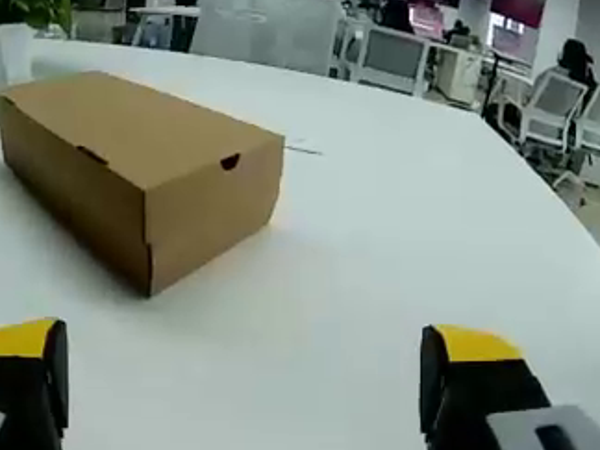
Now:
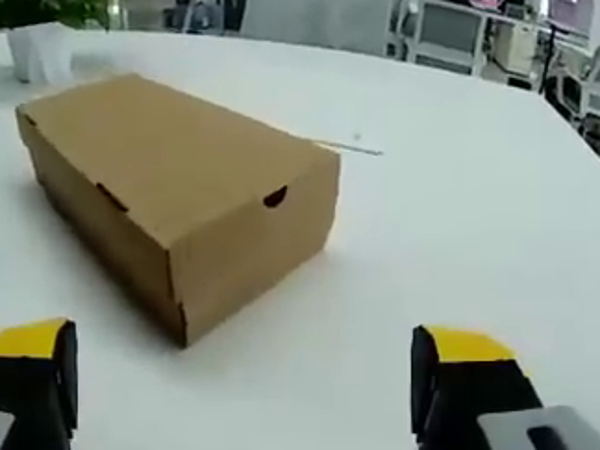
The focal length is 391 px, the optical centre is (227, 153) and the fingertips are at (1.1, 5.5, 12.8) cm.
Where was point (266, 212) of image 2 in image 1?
[223, 174]
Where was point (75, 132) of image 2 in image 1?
[52, 109]
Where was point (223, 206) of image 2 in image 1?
[189, 165]
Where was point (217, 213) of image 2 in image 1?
[184, 171]
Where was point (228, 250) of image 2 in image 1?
[191, 207]
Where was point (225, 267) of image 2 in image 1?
[187, 224]
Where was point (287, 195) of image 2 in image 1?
[240, 161]
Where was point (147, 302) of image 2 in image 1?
[113, 260]
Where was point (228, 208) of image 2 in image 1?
[194, 167]
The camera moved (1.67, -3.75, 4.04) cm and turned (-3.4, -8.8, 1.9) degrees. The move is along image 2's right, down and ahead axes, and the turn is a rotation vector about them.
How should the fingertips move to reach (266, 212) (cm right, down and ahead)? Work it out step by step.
In image 1: (223, 174)
Lens distortion: small
Corrected for the turn = (223, 174) rotated by (3.4, 8.8, -1.9) degrees = (284, 150)
Parallax in y = 150 - 212 = -62 px
Pixels from centre = 150 - 153 = -3 px
Depth = (focal length * move down - pixels from centre * move ahead) / parallax = (391 * (-3.75) - (-3) * 4.04) / (-62) = (-1466.25 - (-12.12)) / (-62) = -1454.13 / (-62) = 23.5 cm
Right of the camera = (x - centre x) * depth / focal length = (266 - 227) * 23.5 / 391 = 2.3 cm
Down from the camera = (y - centre y) * depth / focal length = (212 - 153) * 23.5 / 391 = 3.5 cm
From the fingertips = (right, down, depth) - fingertips = (2.3, 3.5, 23.5) - (1.1, 5.5, 12.8) = (1.2, -2.0, 10.7) cm
Between the fingers? no
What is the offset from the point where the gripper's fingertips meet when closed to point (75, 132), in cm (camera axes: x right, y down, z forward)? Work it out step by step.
In image 1: (52, 109)
Lens distortion: too large to triangulate
Estimated depth ~ 31.6 cm
Right of the camera ~ -13.1 cm
Down from the camera ~ -1.8 cm
From the fingertips = (right, down, depth) - fingertips = (-13.1, -1.8, 31.6) - (1.1, 5.5, 12.8) = (-14.2, -7.3, 18.8) cm
Between the fingers? no
